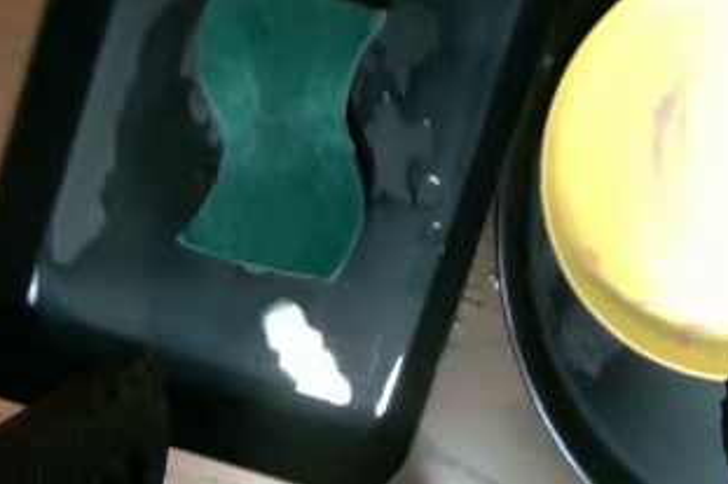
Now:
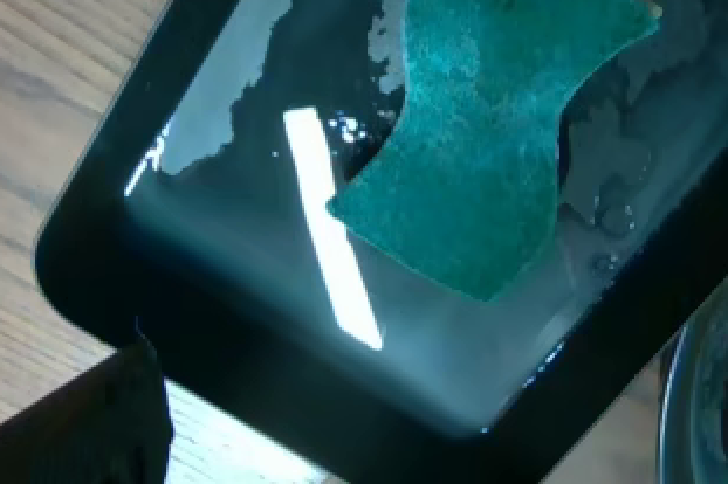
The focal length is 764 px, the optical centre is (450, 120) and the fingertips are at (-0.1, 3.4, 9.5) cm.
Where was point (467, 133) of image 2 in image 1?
[266, 143]
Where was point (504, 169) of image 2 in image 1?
[306, 165]
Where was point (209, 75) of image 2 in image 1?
[75, 176]
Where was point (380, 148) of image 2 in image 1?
[214, 183]
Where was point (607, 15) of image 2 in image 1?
[341, 24]
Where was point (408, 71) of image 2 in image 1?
[218, 118]
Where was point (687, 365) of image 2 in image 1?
[522, 296]
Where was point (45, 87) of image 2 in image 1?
out of view
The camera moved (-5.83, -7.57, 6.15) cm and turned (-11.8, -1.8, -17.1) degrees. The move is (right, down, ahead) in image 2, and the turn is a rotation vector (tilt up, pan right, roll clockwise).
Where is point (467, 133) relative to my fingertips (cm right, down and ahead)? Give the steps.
Same point in image 1: (266, 143)
Lens distortion: small
With the camera's turn undone = (266, 143) rotated by (11.8, 1.8, 17.1) degrees = (312, -66)
Parallax in y = -66 - 133 = -199 px
Pixels from centre = -66 - 120 = -186 px
Depth = (focal length · move down - pixels from centre · move ahead) / parallax = (764 · (-7.57) - (-186) · 6.15) / (-199) = (-5783.48 - (-1143.9)) / (-199) = -4639.58 / (-199) = 23.3 cm
Right of the camera = (x - centre x) · depth / focal length = (467 - 450) · 23.3 / 764 = 0.5 cm
Down from the camera = (y - centre y) · depth / focal length = (133 - 120) · 23.3 / 764 = 0.4 cm
From the fingertips = (right, down, depth) - fingertips = (0.5, 0.4, 23.3) - (-0.1, 3.4, 9.5) = (0.6, -3.0, 13.8) cm
Between the fingers? no
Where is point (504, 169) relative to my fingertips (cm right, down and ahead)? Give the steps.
Same point in image 1: (306, 165)
Lens distortion: small
With the camera's turn undone = (306, 165) rotated by (11.8, 1.8, 17.1) degrees = (345, -32)
Parallax in y = -32 - 169 = -201 px
Pixels from centre = -32 - 120 = -152 px
Depth = (focal length · move down - pixels from centre · move ahead) / parallax = (764 · (-7.57) - (-152) · 6.15) / (-201) = (-5783.48 - (-934.8)) / (-201) = -4848.68 / (-201) = 24.1 cm
Right of the camera = (x - centre x) · depth / focal length = (504 - 450) · 24.1 / 764 = 1.7 cm
Down from the camera = (y - centre y) · depth / focal length = (169 - 120) · 24.1 / 764 = 1.5 cm
From the fingertips = (right, down, depth) - fingertips = (1.7, 1.5, 24.1) - (-0.1, 3.4, 9.5) = (1.8, -1.9, 14.6) cm
Between the fingers? no
